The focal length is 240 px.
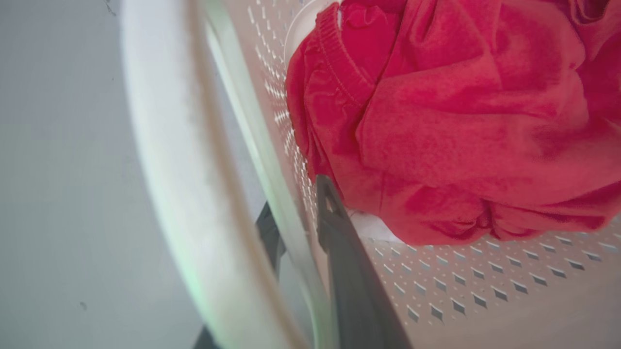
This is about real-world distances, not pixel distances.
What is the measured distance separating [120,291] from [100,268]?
2.8cm

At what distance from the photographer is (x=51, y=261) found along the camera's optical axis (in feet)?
0.678

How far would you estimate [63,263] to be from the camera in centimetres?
20.8

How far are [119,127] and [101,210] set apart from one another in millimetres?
73

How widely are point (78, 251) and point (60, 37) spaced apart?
0.188 meters

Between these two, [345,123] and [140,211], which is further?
[140,211]

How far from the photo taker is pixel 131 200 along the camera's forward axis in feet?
0.658

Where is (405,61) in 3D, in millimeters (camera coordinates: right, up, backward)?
(66, 73, -162)

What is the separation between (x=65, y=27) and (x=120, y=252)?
0.198m

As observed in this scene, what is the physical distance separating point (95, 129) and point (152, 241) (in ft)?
0.351

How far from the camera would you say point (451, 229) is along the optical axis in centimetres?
17.1

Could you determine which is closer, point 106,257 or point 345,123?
point 345,123

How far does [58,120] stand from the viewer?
0.647ft

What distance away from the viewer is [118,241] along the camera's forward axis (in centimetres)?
20.5

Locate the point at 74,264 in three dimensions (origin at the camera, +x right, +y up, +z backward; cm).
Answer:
(-21.4, -9.0, -20.8)

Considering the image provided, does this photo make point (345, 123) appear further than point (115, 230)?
No

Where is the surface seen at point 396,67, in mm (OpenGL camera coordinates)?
(60, 69, -162)

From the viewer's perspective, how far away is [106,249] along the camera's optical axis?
0.206m

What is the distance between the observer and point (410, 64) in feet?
0.526

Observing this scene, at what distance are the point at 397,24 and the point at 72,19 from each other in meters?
0.263

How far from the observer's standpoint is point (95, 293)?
0.213 meters
